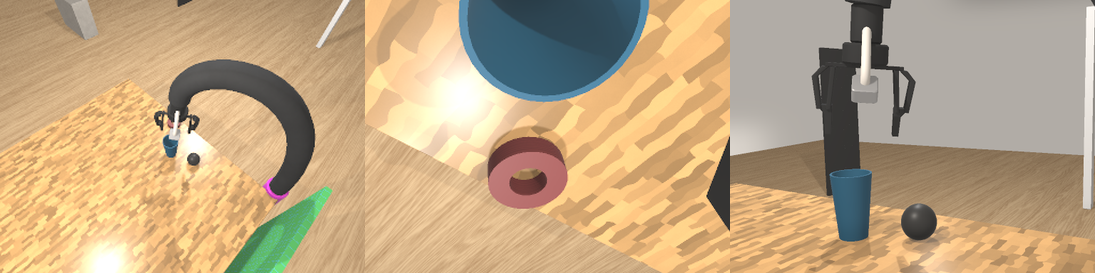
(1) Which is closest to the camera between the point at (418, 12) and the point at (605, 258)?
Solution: point at (418, 12)
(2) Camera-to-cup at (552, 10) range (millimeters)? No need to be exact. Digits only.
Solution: 194
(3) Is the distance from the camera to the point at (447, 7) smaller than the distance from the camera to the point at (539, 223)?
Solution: yes
